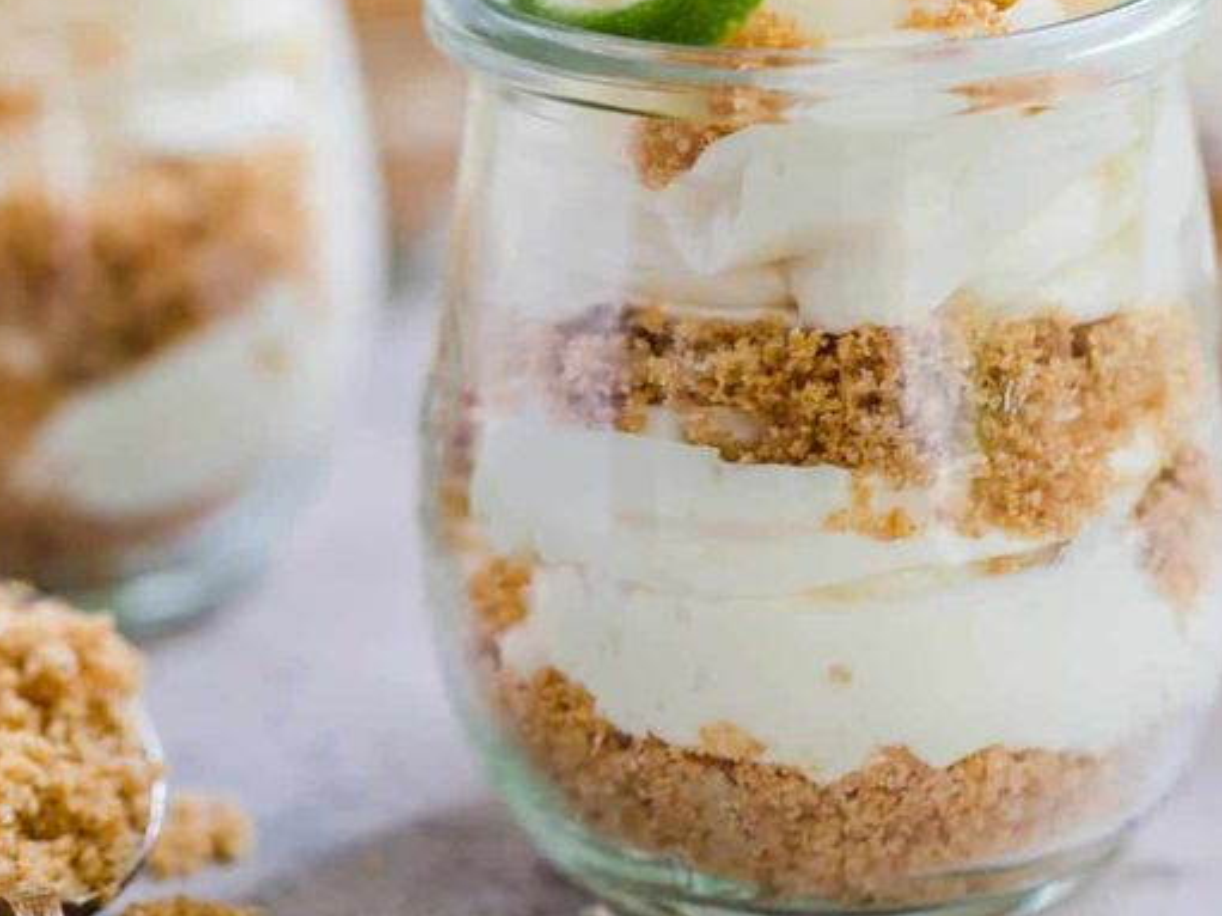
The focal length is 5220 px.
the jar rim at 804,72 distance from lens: 41.9 centimeters.
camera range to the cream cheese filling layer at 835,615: 42.1 centimeters.
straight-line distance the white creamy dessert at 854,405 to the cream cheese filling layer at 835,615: 1.8 centimeters.
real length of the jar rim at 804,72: 6.2 centimeters.
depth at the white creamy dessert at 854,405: 41.8 centimeters.
